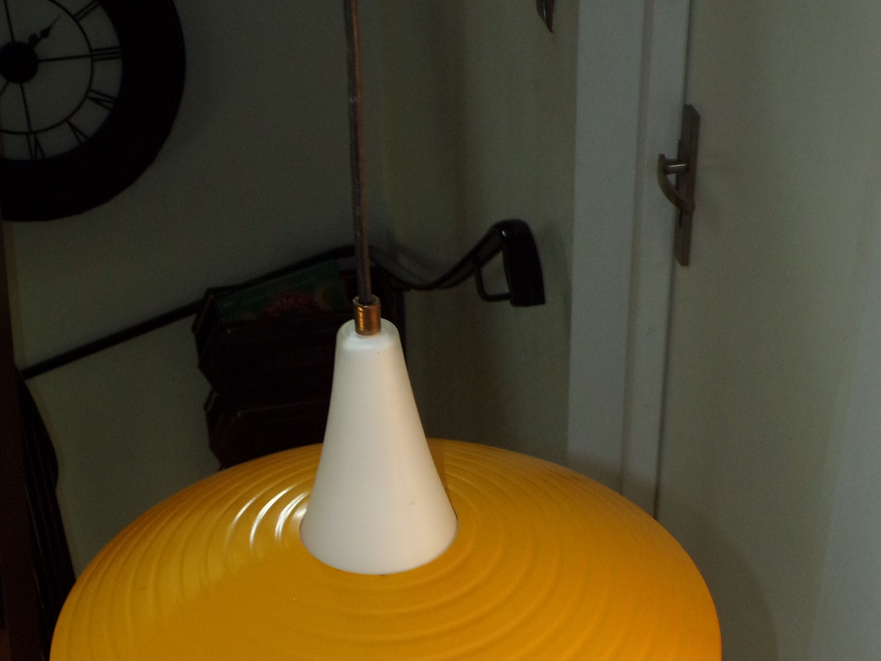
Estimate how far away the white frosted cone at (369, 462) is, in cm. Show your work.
Endpoints: (391, 322), (343, 571)
Real span ≈ 13.1 cm
Span in the image = √((391 - 343)² + (571 - 322)²) = 254 px
Focal length ≈ 1440 px
Distance = focal length × real span / span in the image = 1440 × 13.1 / 254 = 74.3 cm
